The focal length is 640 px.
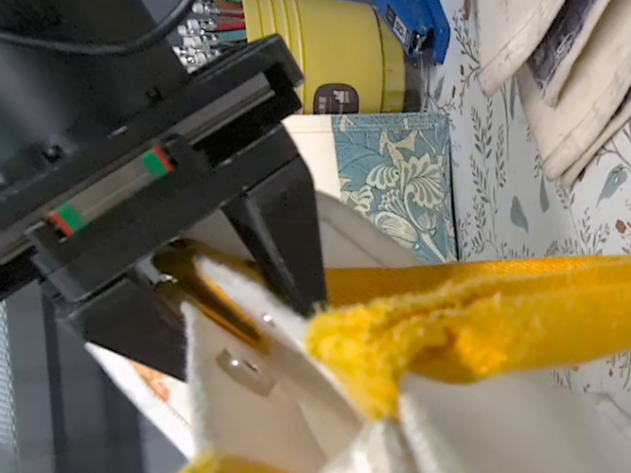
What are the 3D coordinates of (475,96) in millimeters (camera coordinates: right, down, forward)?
(129, -105, 524)

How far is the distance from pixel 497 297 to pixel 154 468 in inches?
21.93

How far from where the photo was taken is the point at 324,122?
591 millimetres

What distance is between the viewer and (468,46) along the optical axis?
0.532 m

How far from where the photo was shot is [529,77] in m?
0.382

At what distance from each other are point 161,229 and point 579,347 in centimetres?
10.8

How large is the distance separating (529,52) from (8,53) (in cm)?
22.9

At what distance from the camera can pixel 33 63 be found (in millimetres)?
186

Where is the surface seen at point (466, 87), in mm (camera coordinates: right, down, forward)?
(126, -115, 540)

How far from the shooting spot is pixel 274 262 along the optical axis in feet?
0.612

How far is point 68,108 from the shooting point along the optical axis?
0.616ft

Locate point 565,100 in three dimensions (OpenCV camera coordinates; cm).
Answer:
(13.8, -7.3, 35.1)

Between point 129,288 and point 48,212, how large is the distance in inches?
0.87

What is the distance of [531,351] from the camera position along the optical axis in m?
0.106

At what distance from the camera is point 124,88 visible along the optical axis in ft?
0.630

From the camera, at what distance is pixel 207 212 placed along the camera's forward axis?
0.178 meters
